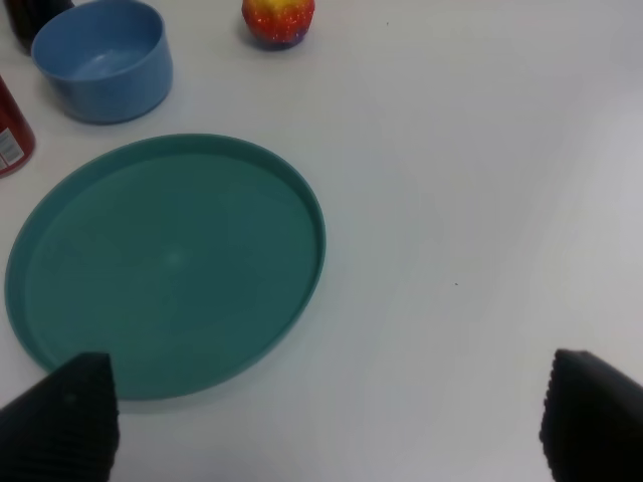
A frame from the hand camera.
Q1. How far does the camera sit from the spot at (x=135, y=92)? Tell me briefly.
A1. 51.3 centimeters, roughly.

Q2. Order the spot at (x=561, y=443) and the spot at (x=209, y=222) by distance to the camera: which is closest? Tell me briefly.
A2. The spot at (x=561, y=443) is nearer the lens.

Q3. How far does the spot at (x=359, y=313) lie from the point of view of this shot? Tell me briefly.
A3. It's about 41.1 centimeters away.

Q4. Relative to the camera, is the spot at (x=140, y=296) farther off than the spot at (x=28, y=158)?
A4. no

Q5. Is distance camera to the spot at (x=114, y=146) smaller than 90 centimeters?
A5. yes

